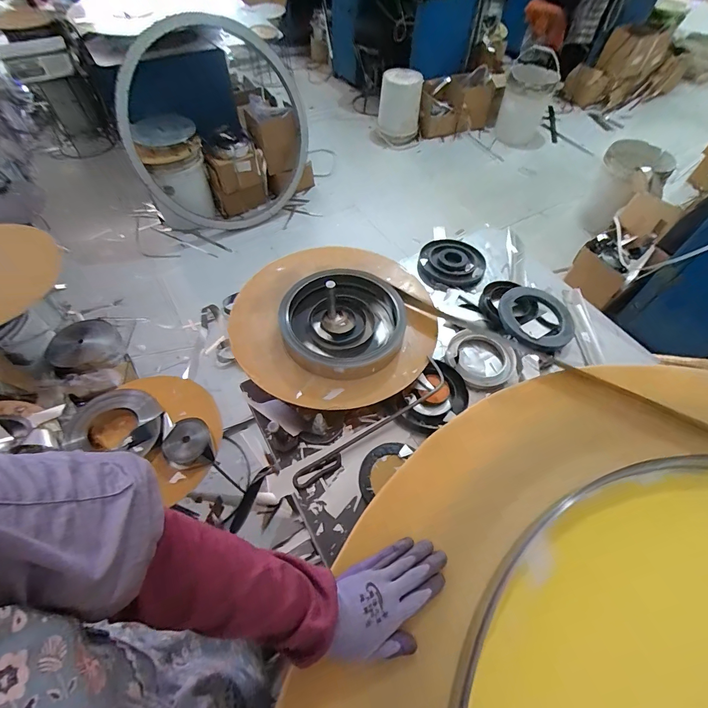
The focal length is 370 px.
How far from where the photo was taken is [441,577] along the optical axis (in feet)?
1.553

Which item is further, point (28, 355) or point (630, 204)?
point (630, 204)

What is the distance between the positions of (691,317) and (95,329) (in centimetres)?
231.0

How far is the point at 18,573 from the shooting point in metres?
0.199

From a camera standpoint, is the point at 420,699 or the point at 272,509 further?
the point at 272,509

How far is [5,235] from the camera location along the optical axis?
1339 millimetres

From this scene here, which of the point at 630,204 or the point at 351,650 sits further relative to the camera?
the point at 630,204

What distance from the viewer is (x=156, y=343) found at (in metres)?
1.670

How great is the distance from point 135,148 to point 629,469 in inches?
90.24

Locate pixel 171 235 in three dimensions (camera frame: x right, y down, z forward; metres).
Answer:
(-1.018, -0.664, 2.065)

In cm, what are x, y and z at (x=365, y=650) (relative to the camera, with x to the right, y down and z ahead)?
(1.3, 33.0, 41.1)

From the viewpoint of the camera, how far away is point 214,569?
1.122ft

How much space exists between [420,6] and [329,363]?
2579 millimetres

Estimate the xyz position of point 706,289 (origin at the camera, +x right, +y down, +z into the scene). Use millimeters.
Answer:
(1277, -232, 1339)

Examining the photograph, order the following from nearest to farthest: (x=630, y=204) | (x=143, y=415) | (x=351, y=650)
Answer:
(x=351, y=650) < (x=143, y=415) < (x=630, y=204)

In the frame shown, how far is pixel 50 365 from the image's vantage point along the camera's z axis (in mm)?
1367

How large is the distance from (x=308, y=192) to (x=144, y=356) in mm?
1373

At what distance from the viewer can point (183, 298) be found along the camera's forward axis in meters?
1.920

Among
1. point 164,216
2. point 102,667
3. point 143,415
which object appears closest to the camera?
point 102,667

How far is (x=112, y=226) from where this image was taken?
2056mm

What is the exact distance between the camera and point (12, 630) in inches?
7.52

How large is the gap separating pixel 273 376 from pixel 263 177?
5.856 ft

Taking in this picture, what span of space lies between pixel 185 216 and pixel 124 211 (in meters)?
0.522
